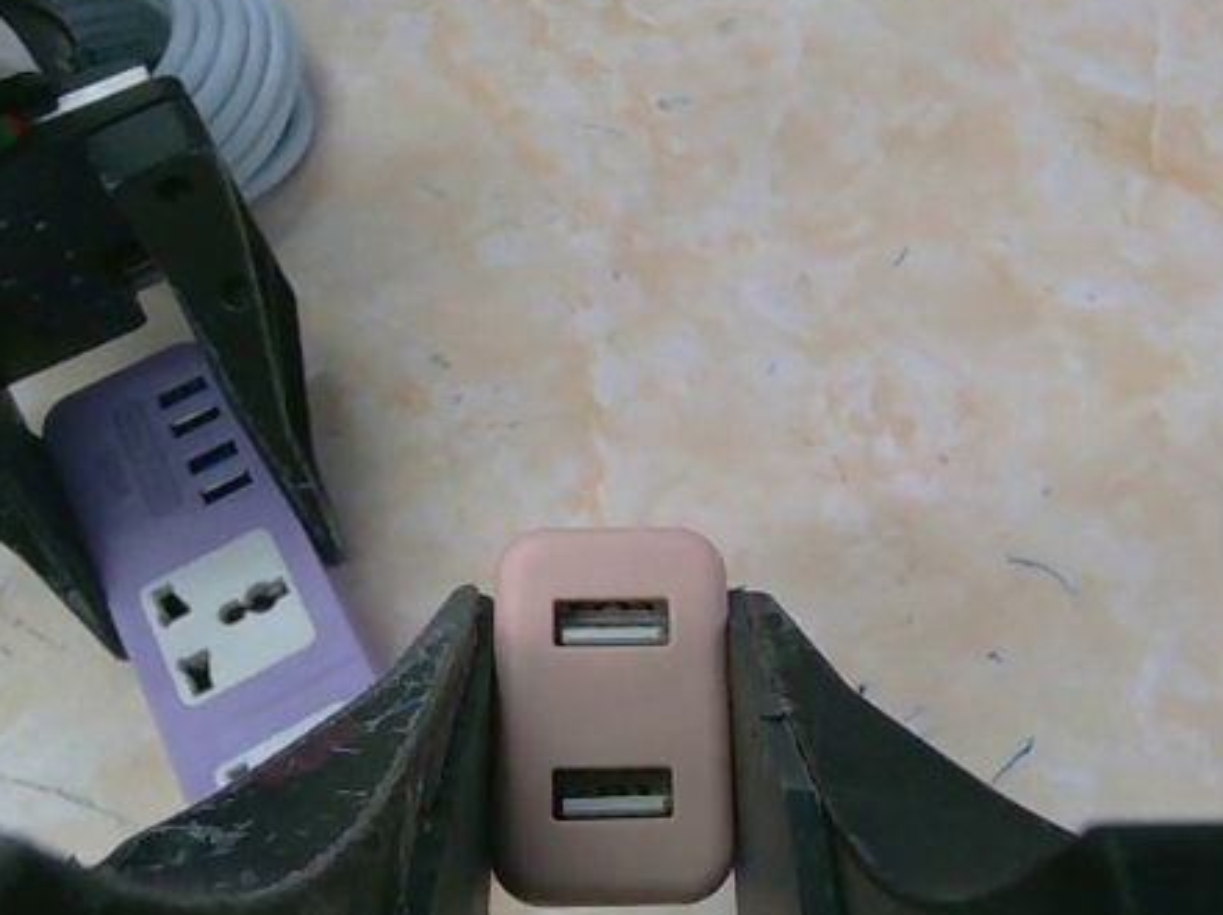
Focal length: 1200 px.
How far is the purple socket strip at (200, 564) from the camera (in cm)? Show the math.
True span ≈ 4.7 cm
Opposite edges: (112, 607), (295, 520)
Apparent span = √((295 − 112)² + (607 − 520)²) = 203 px
Depth = focal length × true span ÷ apparent span = 1200 × 4.7 ÷ 203 = 27.8 cm
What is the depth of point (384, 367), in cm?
34.7
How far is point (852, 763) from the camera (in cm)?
8.8
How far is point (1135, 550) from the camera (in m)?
0.318
